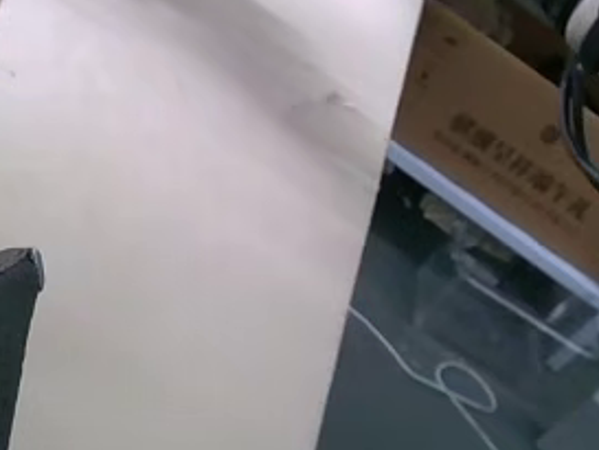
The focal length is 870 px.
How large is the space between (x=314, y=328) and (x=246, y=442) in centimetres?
7.0

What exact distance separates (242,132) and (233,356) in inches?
5.45

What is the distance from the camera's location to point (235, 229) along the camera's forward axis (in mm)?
346

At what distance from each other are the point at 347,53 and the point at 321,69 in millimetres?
45

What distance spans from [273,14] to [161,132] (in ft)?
0.588

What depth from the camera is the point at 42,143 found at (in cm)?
31.5

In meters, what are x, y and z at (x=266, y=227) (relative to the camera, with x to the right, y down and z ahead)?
(-0.014, 0.001, 0.357)

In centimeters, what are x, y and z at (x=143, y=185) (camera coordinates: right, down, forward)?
(-6.1, -1.5, 33.2)

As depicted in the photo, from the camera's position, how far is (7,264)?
0.293 feet

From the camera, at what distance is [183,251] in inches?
12.46

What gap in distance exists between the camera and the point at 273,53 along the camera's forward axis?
47.5cm

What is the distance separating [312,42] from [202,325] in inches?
10.58

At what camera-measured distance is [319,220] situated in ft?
1.257

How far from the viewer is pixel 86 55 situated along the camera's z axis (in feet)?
1.225

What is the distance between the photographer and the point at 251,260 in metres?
0.337

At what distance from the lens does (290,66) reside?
1.562 ft

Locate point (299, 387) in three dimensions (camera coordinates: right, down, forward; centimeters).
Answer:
(0.0, 5.6, 30.0)

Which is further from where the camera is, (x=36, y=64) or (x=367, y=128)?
(x=367, y=128)

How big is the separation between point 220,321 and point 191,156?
0.295 feet

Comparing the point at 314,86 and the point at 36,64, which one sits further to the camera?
the point at 314,86
